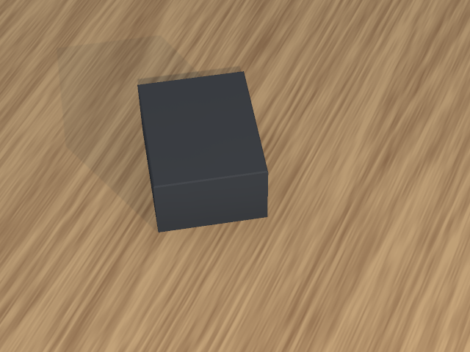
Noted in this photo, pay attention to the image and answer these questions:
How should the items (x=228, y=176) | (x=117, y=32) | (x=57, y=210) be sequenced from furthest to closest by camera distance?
(x=117, y=32) → (x=57, y=210) → (x=228, y=176)

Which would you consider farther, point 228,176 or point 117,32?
point 117,32

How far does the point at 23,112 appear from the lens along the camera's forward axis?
0.76 m

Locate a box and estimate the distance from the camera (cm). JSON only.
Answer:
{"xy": [203, 152], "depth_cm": 67.9}

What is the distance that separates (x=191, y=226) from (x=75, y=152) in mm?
101

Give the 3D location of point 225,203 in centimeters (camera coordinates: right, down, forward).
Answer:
(-0.6, 1.7, 68.6)

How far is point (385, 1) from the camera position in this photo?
830 mm

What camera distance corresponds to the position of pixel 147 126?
2.272 feet

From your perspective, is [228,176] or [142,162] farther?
[142,162]

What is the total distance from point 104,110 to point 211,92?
0.302ft

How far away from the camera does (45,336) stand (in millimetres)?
652

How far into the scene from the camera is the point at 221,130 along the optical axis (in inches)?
27.15

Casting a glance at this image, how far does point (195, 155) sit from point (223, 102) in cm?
4.7

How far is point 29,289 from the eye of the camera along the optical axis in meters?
0.67

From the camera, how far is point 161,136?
0.69 metres

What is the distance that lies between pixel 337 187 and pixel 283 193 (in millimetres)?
35

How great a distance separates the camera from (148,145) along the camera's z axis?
26.88 inches

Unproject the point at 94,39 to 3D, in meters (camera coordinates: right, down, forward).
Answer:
(-0.102, -0.099, 0.808)
